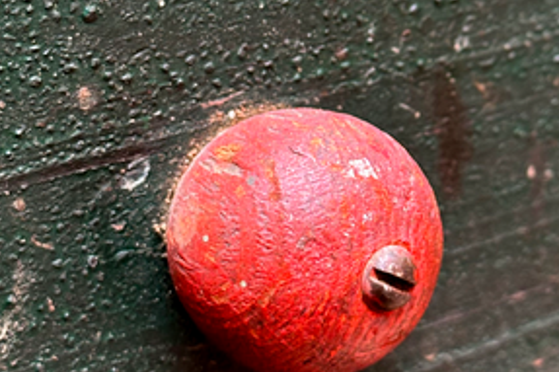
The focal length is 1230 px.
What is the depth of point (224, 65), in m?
0.174
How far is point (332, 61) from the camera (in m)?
0.180
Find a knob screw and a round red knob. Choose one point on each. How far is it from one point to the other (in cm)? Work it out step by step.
Knob screw: pixel (390, 277), depth ~ 15.2 cm
Round red knob: pixel (304, 244), depth ~ 15.2 cm
Offset across the image ~ 1.1 cm
Depth offset = 15.2 - 15.2 = 0.0 cm
Total distance = sqrt(offset across the image**2 + depth offset**2) = sqrt(1.1**2 + 0.0**2) = 1.1 cm
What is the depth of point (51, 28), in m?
0.163
